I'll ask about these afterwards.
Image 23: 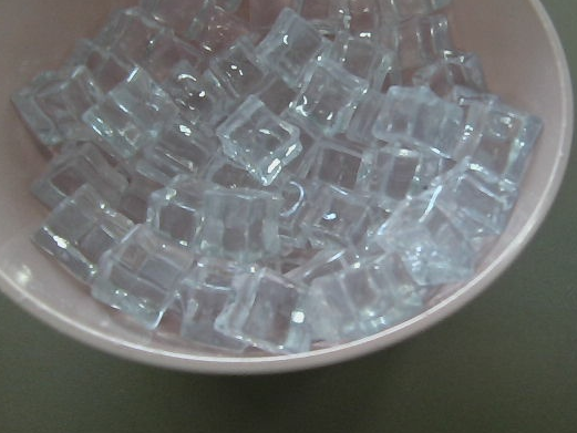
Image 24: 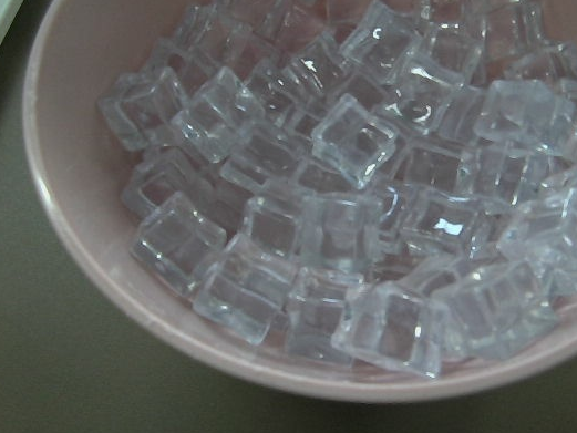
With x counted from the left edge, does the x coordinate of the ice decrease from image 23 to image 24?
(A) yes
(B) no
B
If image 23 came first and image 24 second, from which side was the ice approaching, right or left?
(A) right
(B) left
B
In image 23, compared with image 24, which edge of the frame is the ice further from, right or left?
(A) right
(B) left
A
